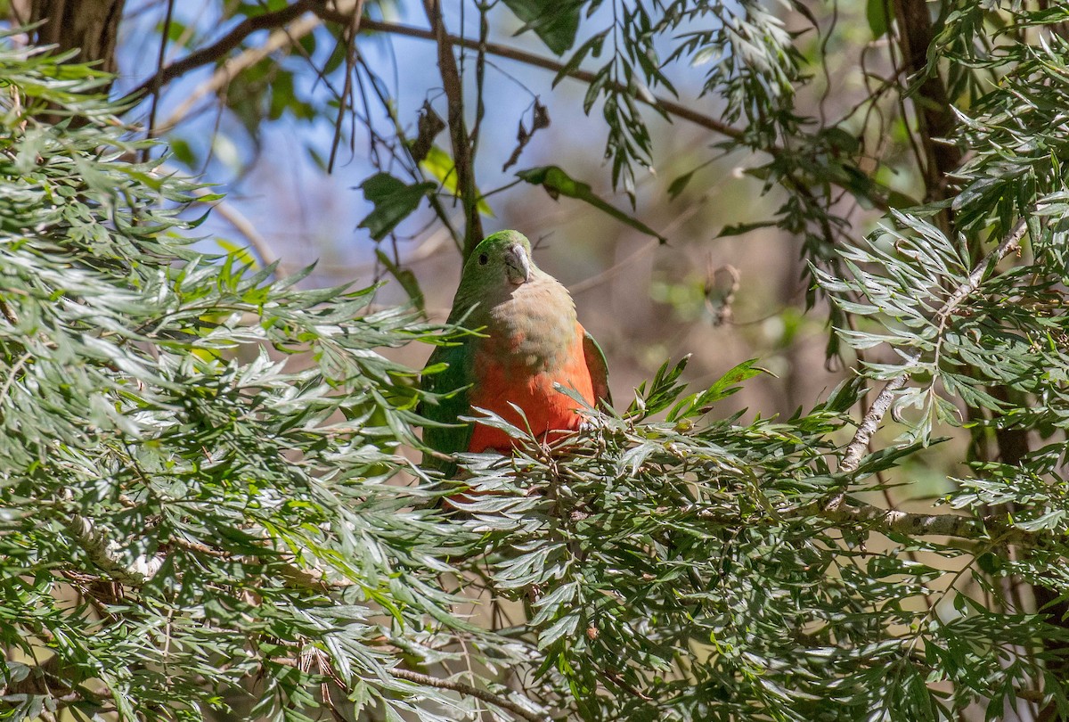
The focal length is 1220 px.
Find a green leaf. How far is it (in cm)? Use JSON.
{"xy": [579, 192], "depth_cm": 110.7}
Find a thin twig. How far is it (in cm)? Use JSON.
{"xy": [903, 376], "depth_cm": 77.5}
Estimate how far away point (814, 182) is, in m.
1.133
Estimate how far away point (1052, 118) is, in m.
0.767
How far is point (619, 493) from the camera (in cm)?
76.9
